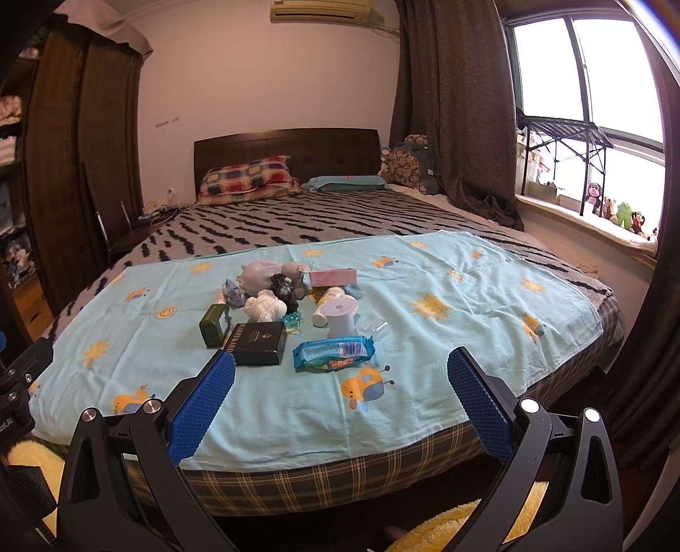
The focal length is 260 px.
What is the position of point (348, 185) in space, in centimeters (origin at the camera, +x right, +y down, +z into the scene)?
(6.5, -63.0, 168.3)

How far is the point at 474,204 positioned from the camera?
1.208 m

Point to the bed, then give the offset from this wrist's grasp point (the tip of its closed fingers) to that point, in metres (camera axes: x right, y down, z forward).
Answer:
(323,484), offset (-0.017, 0.181, 0.086)

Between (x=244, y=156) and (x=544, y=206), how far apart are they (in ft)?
6.425

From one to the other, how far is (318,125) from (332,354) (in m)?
2.019

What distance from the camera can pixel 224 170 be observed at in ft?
5.195

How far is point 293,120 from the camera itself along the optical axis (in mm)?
1758

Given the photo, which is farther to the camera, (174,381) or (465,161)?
(465,161)

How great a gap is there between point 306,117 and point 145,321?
194.7cm

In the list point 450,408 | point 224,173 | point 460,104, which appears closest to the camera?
point 450,408

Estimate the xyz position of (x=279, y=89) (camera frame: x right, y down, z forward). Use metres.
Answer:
(-0.467, -1.492, 1.618)

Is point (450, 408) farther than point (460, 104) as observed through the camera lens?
No

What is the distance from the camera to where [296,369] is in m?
0.290

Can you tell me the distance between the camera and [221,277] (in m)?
0.537

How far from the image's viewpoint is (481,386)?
77 millimetres

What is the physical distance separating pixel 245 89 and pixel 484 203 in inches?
74.09

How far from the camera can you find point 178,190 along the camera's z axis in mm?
1740

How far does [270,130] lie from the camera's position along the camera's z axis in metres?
1.724
